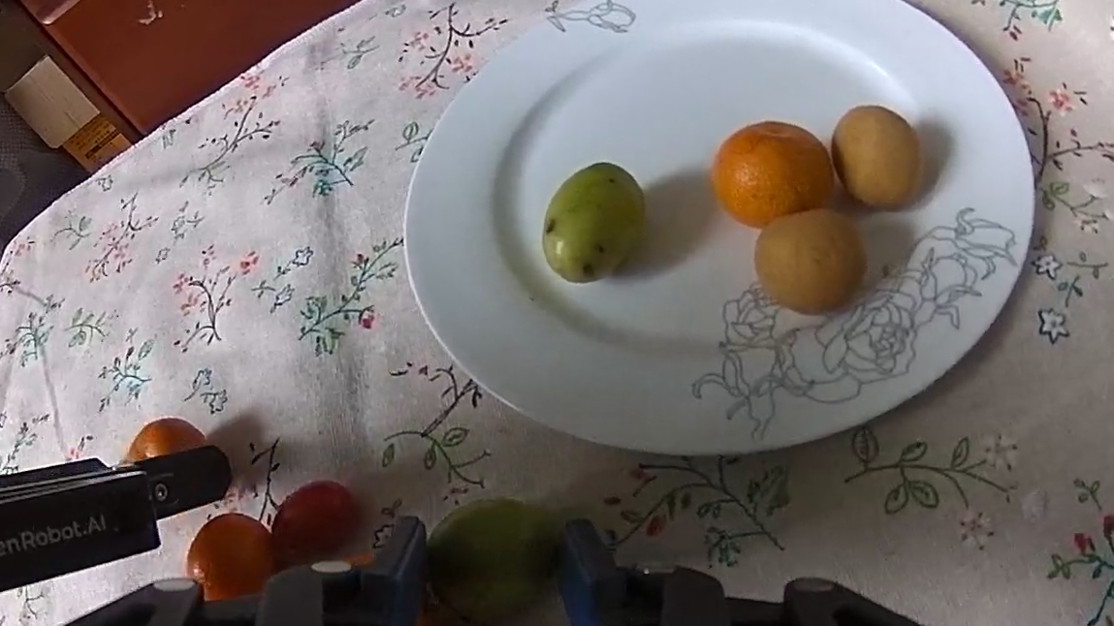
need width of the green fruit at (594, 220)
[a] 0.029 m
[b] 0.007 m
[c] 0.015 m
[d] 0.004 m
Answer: a
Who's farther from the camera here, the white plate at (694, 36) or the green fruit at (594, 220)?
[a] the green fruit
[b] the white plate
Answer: b
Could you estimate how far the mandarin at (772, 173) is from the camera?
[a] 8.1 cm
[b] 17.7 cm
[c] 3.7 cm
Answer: b
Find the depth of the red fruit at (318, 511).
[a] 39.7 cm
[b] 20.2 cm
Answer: b
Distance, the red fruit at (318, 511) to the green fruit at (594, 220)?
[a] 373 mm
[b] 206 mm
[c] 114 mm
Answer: c
